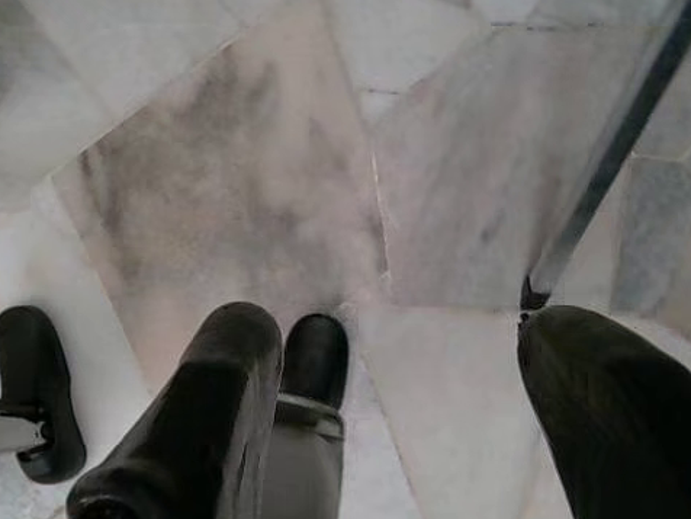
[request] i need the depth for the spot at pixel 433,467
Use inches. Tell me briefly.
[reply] The camera is separated from the spot at pixel 433,467 by 24.9 inches.
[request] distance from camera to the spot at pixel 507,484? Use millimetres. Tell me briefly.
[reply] In camera coordinates, the spot at pixel 507,484 has a depth of 632 millimetres.
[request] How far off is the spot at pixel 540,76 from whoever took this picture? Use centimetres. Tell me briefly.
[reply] The distance between the lens and the spot at pixel 540,76 is 65.7 centimetres.
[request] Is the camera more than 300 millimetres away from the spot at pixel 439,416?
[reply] yes
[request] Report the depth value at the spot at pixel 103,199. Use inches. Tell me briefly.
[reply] Seen from the camera, the spot at pixel 103,199 lies at a depth of 25.2 inches.
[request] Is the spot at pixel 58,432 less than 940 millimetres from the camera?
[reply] yes
